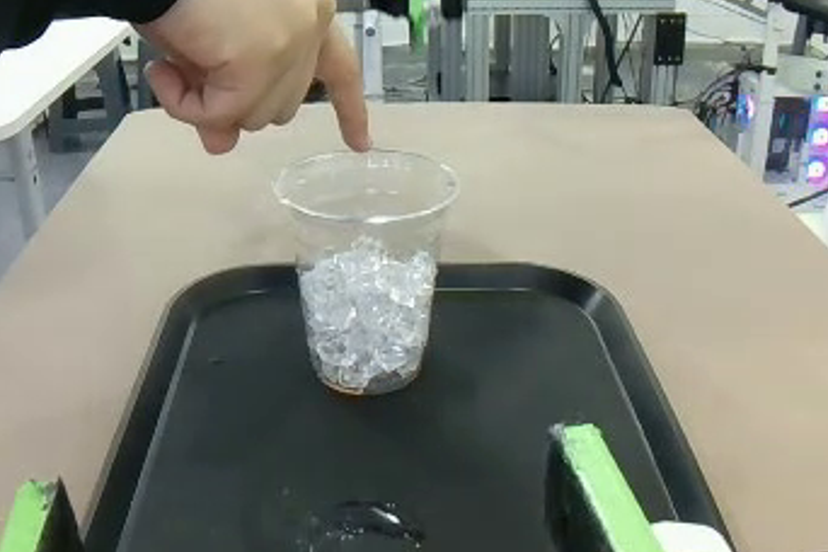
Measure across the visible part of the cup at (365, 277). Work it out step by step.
Actual span ~ 12.3 cm
Opposite edges: (365, 153), (365, 393)
Span in pixels = 393 - 153 = 240 px
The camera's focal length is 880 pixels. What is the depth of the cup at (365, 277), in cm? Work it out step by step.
Depth = focal length * actual span / span in pixels = 880 * 12.3 / 240 = 45.1 cm
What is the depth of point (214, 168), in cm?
74.7
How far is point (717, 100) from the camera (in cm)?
258.3
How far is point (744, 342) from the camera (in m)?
0.465
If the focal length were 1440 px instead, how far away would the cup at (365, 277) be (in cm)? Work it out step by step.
Depth = focal length * actual span / span in pixels = 1440 * 12.3 / 240 = 73.8 cm
